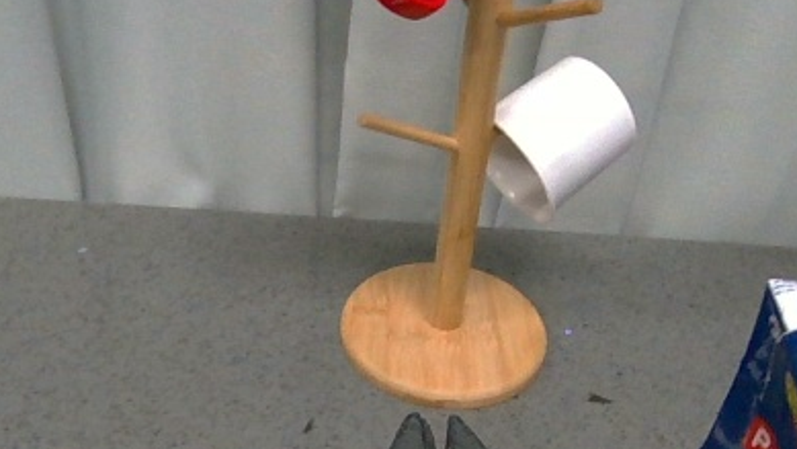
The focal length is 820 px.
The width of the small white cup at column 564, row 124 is 6.3 cm.
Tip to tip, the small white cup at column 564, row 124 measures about 9.2 cm.
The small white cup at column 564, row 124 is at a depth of 43.3 cm.
